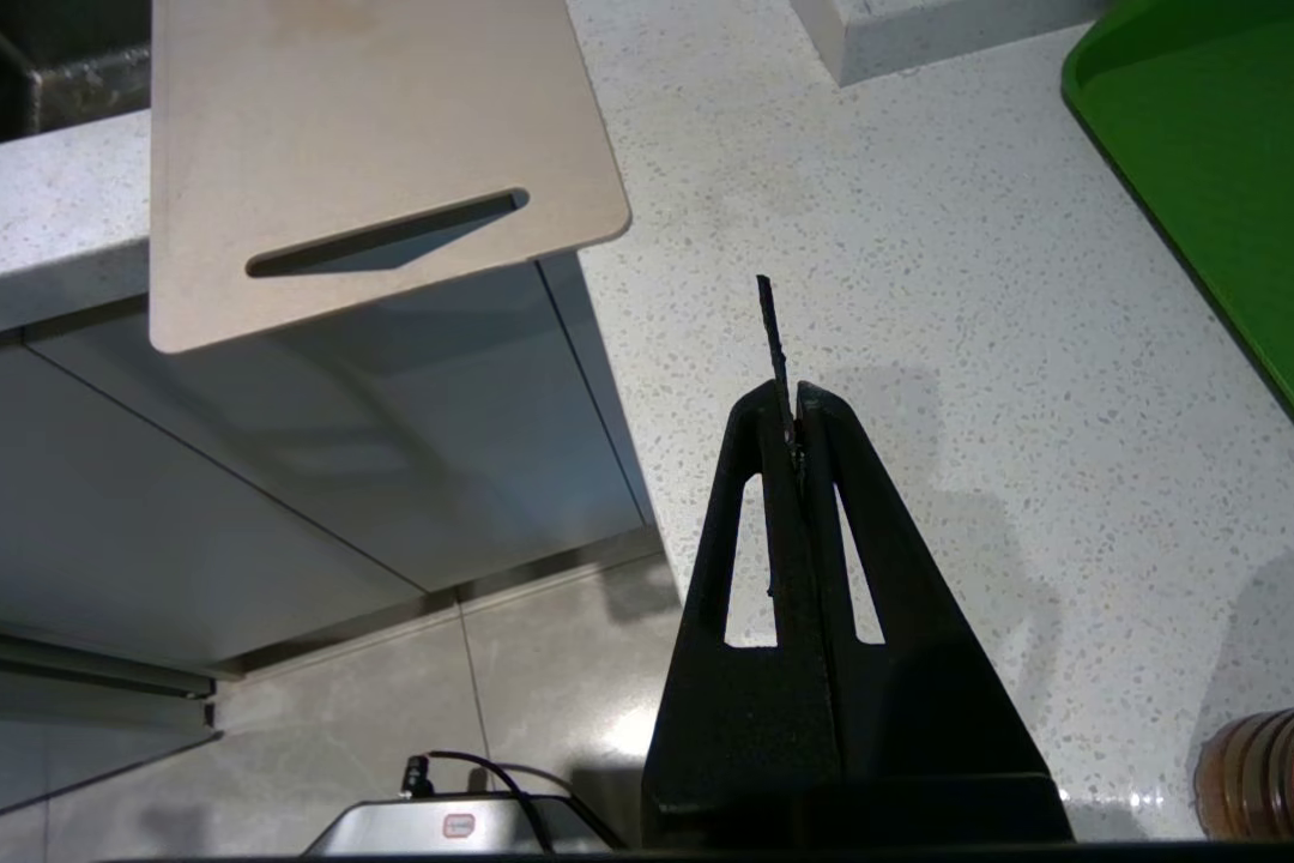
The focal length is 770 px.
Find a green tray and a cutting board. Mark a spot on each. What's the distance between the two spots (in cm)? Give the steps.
Green tray: pixel (1277, 112), depth: about 43.0 cm
Cutting board: pixel (384, 160), depth: about 42.8 cm
Difference in the image plane: about 50.7 cm
Depth difference = 43.0 - 42.8 = 0.2 cm
Total distance = sqrt(difference in the image plane^2 + depth difference^2) = sqrt(50.7^2 + 0.2^2) = 50.7 cm
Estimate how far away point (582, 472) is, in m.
0.852
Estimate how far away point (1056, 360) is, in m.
0.366
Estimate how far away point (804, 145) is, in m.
0.429
